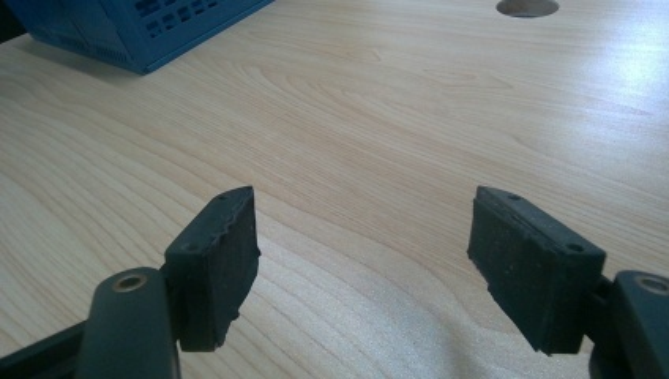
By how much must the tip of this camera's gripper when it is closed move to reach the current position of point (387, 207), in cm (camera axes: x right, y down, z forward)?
(1.8, 0.3, 5.7)

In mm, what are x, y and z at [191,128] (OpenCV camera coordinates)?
(-100, -43, 242)

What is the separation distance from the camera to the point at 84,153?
239 millimetres

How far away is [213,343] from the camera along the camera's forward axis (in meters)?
0.072

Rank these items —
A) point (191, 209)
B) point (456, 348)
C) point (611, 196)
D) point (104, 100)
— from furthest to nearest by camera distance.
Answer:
point (104, 100) > point (191, 209) > point (611, 196) > point (456, 348)

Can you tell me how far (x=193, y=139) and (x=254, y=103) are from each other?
0.170ft

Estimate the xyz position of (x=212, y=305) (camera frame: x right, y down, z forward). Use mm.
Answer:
(-25, 24, 70)

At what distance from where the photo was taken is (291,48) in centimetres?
30.9

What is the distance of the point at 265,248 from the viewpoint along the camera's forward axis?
163 mm

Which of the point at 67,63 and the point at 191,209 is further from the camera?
the point at 67,63

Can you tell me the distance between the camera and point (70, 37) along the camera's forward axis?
1.164ft

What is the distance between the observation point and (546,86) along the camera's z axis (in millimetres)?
220

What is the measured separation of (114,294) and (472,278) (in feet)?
0.407

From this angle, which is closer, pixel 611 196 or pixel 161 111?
pixel 611 196

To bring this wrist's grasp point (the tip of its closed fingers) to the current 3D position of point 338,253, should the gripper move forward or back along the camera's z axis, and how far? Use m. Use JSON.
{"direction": "forward", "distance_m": 0.043}

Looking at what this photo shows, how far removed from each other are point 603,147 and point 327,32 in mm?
241

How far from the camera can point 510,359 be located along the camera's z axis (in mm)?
117

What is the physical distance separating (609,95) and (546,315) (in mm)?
201

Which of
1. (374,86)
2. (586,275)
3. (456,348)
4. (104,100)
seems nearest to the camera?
(586,275)

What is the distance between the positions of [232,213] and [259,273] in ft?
0.251

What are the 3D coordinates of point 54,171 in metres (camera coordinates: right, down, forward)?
(-0.188, -0.012, 0.229)

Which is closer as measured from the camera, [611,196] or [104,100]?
[611,196]

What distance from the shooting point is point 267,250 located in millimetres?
162

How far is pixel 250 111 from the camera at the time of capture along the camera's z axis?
0.246m

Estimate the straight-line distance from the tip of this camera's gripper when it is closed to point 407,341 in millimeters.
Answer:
55

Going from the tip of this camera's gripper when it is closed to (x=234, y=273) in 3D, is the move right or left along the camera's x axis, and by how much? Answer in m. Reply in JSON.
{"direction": "left", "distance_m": 0.033}

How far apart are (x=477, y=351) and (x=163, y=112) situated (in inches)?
10.13
